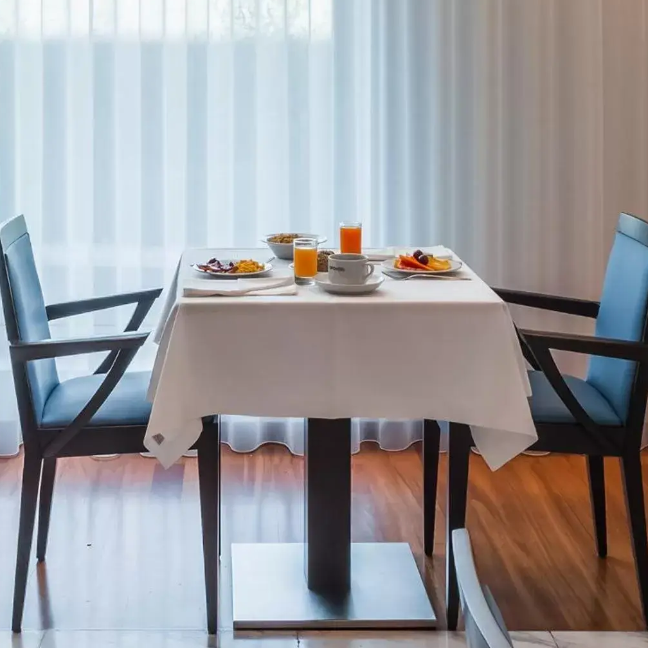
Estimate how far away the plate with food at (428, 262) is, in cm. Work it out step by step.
Endpoints: (383, 265), (463, 263)
Physical size: about 19.8 cm
Apparent size = sqrt((463 - 383)^2 + (265 - 263)^2) = 80 px
Focal length: about 1000 px
Depth = focal length * physical size / apparent size = 1000 * 19.8 / 80 = 247.5 cm
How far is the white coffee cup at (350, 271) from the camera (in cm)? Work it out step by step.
Endpoints: (327, 269), (373, 269)
Physical size: about 10.2 cm
Apparent size = 373 - 327 = 46 px
Depth = focal length * physical size / apparent size = 1000 * 10.2 / 46 = 221.7 cm
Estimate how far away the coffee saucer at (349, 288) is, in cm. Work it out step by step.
Endpoints: (314, 280), (383, 279)
Physical size: about 15.1 cm
Apparent size = sqrt((383 - 314)^2 + (280 - 279)^2) = 69 px
Depth = focal length * physical size / apparent size = 1000 * 15.1 / 69 = 218.8 cm
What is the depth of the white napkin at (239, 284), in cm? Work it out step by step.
Endpoints: (181, 289), (296, 284)
Physical size: about 25.1 cm
Apparent size = sqrt((296 - 181)^2 + (289 - 284)^2) = 115 px
Depth = focal length * physical size / apparent size = 1000 * 25.1 / 115 = 218.3 cm
